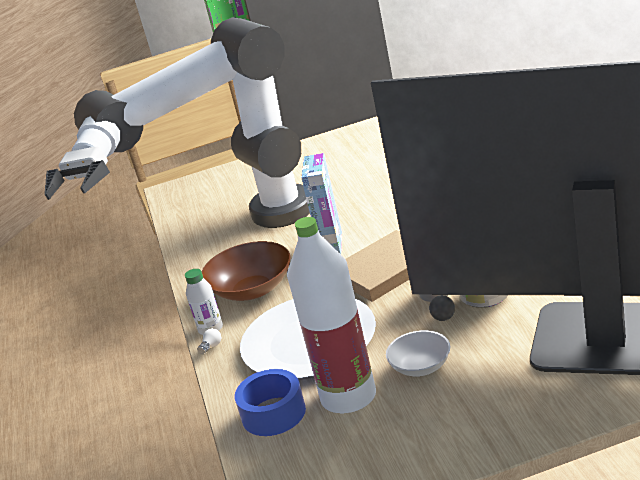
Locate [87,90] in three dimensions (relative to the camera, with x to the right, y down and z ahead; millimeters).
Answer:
(-1067, -686, 4621)

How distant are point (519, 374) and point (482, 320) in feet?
0.512

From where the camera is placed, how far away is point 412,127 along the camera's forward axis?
4.734 ft

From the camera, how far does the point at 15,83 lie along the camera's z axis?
4.235 meters

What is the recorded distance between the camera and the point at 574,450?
1370 millimetres

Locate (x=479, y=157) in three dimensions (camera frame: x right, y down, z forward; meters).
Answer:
(0.227, -0.118, 1.436)

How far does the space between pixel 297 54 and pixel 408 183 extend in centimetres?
242.1

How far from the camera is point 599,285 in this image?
1.457 metres

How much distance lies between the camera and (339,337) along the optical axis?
1452 millimetres

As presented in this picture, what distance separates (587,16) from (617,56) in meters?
0.198

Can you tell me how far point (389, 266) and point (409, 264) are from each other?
0.225 meters

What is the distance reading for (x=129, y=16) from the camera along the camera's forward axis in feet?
15.886

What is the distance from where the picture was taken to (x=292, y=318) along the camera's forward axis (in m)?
1.757

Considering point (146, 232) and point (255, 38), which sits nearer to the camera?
point (255, 38)

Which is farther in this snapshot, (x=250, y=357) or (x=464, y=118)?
(x=250, y=357)

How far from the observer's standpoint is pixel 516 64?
13.632 feet

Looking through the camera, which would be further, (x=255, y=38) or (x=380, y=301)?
(x=255, y=38)

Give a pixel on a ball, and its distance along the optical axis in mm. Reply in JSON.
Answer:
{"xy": [442, 308], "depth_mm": 1643}

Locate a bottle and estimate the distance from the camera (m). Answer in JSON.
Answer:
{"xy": [202, 302], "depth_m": 1.746}
